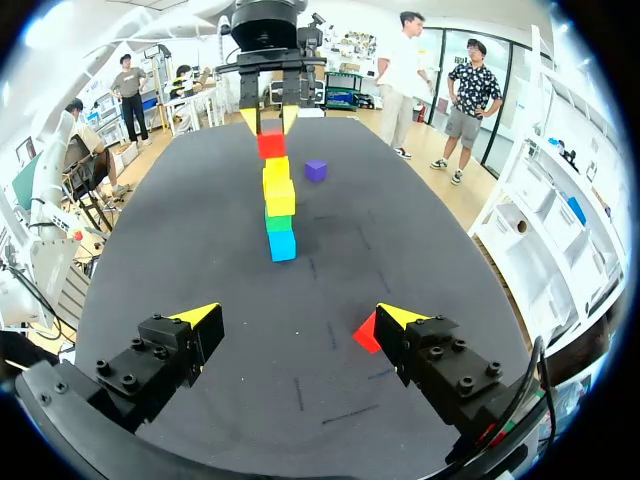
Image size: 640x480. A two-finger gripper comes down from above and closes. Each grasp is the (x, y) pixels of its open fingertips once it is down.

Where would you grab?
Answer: [[300, 173], [330, 174]]

